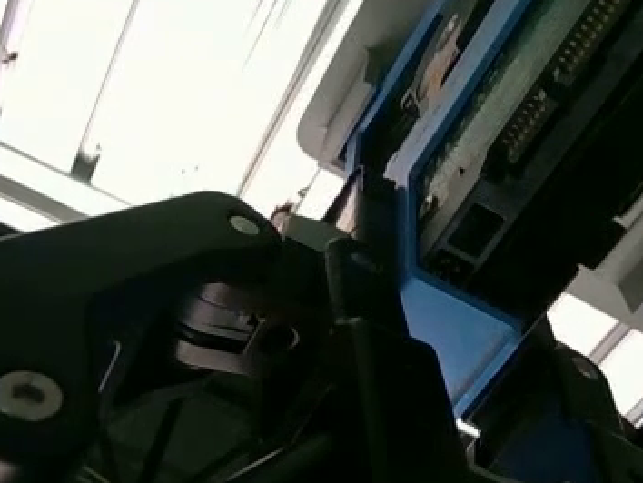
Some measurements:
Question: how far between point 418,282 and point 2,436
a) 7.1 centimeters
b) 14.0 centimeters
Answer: a

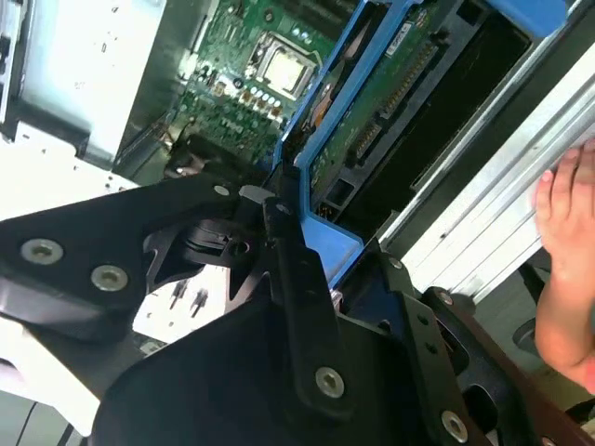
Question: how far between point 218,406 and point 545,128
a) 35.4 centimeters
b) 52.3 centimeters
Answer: b

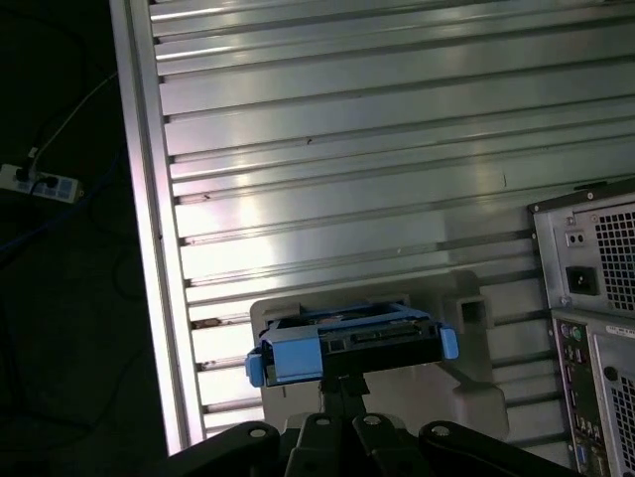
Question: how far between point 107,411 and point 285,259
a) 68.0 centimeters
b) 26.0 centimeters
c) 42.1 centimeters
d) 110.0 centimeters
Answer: d

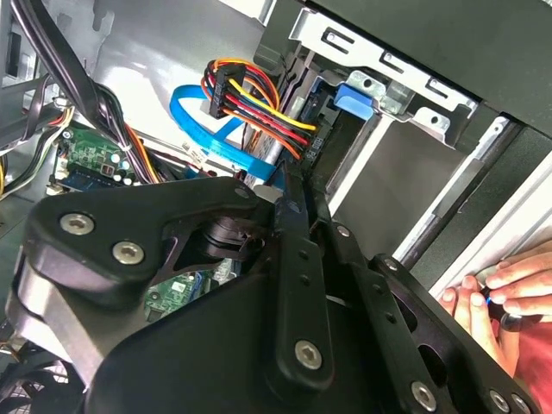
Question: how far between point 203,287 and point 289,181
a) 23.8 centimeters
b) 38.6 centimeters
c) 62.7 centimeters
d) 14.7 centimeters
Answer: a

